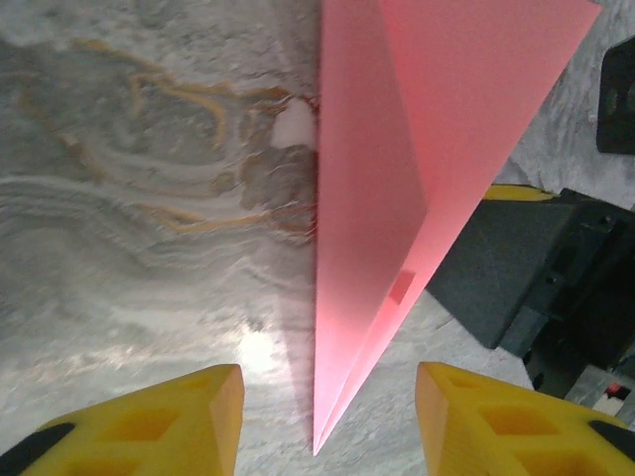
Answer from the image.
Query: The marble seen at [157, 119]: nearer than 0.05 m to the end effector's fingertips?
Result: No.
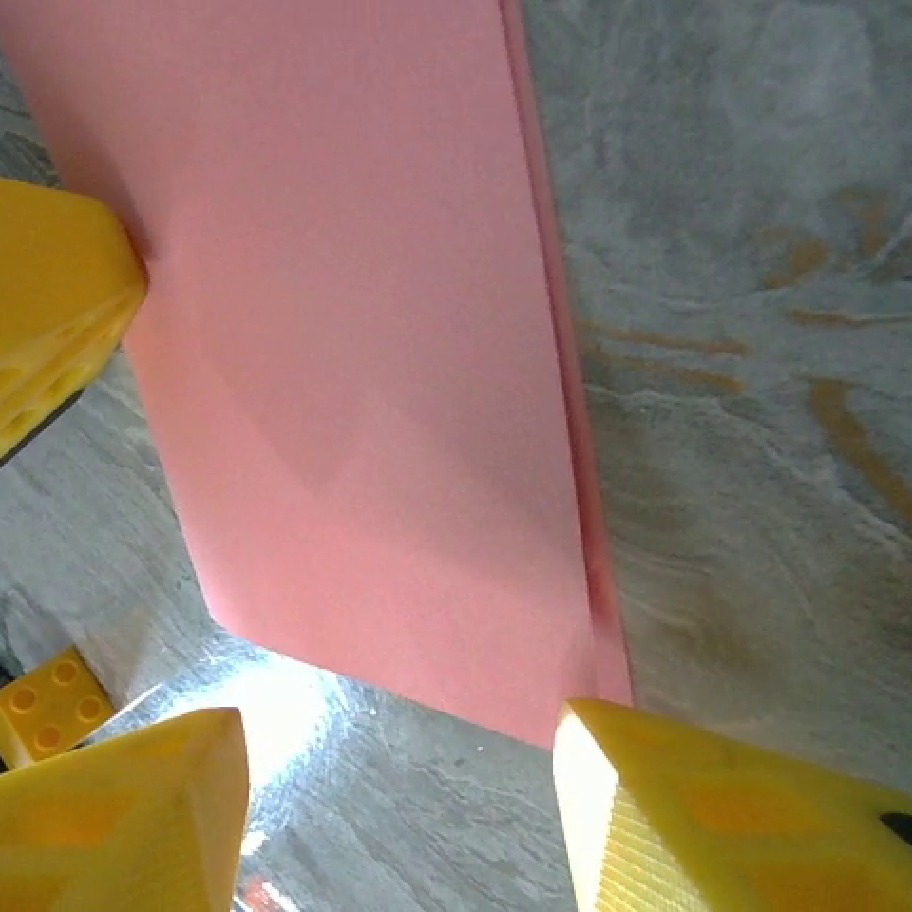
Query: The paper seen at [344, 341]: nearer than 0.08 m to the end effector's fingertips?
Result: Yes.
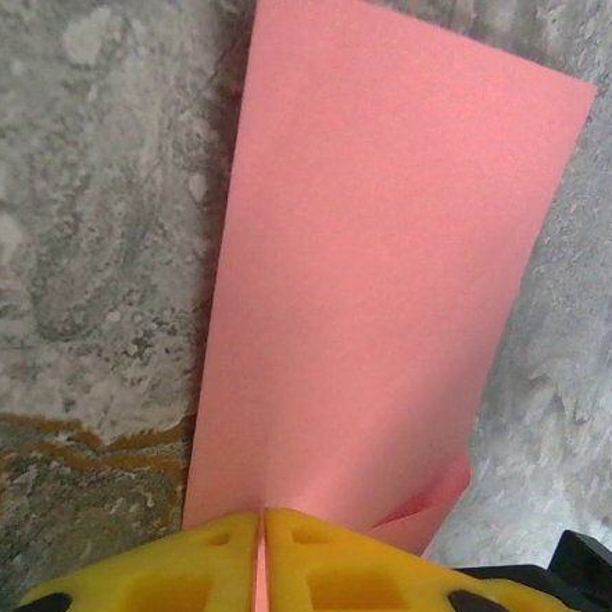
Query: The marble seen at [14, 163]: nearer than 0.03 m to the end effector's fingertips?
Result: No.
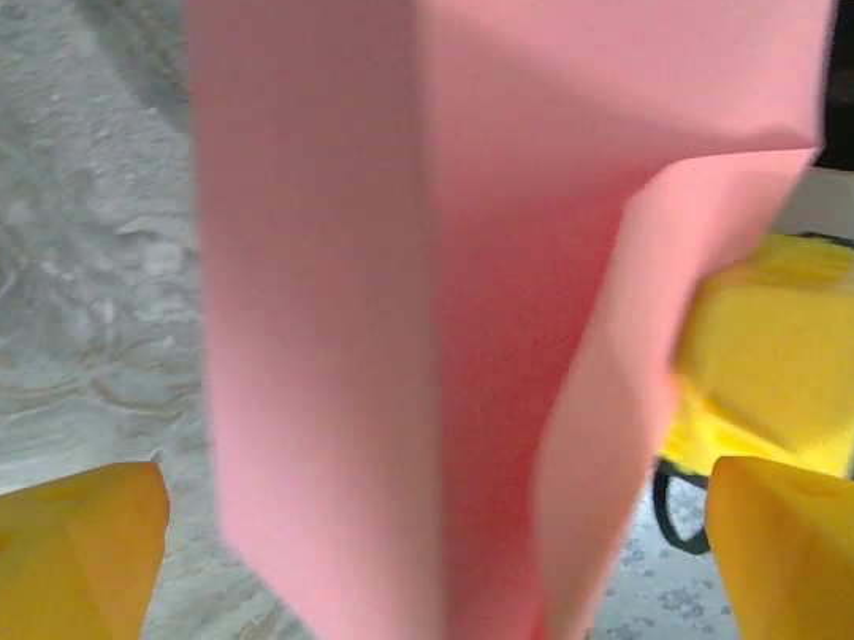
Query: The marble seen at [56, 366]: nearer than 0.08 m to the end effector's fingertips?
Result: No.
